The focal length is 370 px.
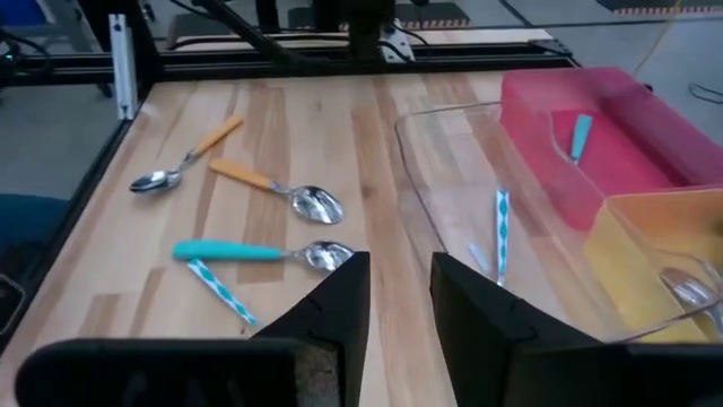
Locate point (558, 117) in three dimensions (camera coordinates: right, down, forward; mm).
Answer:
(300, -137, 566)

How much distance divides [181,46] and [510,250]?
670mm

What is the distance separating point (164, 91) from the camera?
59.4 centimetres

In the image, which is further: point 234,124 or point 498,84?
point 498,84

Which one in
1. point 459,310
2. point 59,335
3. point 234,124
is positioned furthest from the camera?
point 234,124

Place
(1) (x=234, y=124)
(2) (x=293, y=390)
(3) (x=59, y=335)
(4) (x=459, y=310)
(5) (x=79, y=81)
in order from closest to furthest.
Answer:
1. (2) (x=293, y=390)
2. (4) (x=459, y=310)
3. (3) (x=59, y=335)
4. (1) (x=234, y=124)
5. (5) (x=79, y=81)

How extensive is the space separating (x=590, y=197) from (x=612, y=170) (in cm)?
14.4

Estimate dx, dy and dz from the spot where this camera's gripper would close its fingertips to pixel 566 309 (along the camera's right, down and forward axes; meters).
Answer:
(0.181, 0.080, 0.239)

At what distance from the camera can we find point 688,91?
93.12 inches

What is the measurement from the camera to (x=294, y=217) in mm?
416

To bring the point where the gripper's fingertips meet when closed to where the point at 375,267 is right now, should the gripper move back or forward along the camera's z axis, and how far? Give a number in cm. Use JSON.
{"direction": "forward", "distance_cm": 26.5}

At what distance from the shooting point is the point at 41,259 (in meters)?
0.366

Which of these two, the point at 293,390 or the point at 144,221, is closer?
the point at 293,390

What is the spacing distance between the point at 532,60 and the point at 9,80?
2.900 feet

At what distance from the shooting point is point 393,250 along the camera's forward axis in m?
0.389

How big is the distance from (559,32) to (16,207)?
3478 millimetres

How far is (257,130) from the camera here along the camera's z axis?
1.726ft

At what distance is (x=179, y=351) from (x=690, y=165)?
0.590 m

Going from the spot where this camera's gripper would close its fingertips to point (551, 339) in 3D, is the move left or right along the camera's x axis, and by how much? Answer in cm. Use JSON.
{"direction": "right", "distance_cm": 2.0}

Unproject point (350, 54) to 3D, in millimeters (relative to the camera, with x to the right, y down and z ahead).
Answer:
(-26, -265, 645)

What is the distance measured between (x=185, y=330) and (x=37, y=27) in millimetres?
2372

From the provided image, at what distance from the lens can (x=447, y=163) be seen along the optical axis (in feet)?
1.603

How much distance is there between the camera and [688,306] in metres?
0.346

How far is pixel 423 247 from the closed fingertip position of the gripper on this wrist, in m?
0.290

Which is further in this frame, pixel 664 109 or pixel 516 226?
pixel 664 109

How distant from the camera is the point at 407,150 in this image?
0.503 m

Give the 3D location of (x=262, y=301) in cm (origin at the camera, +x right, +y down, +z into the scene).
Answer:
(-9.7, 9.0, 34.5)
